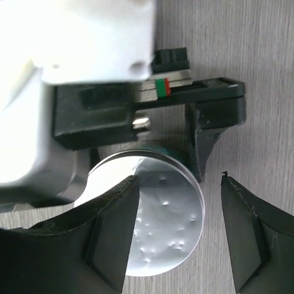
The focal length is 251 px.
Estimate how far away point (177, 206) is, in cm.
15.4
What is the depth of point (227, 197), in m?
0.12
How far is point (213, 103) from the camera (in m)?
0.10
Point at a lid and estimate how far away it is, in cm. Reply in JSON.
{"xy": [165, 220], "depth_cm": 15.5}
